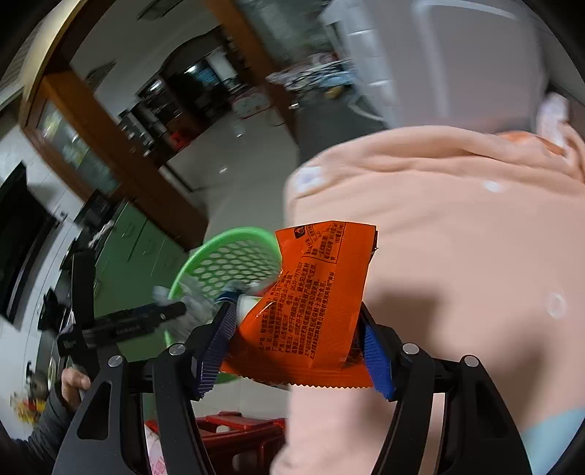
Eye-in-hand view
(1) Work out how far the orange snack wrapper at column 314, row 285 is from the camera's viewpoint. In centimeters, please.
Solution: Maybe 10.3 centimeters.
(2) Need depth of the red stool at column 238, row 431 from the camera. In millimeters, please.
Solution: I'd estimate 549 millimeters.
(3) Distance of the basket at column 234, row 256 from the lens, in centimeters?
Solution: Looks like 43.5 centimeters.
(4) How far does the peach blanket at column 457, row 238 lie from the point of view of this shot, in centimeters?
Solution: The peach blanket at column 457, row 238 sits about 17.5 centimeters away.
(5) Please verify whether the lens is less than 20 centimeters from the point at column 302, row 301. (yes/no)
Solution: yes
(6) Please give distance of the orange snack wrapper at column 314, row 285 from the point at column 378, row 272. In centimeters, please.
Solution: Close to 11.7 centimeters.
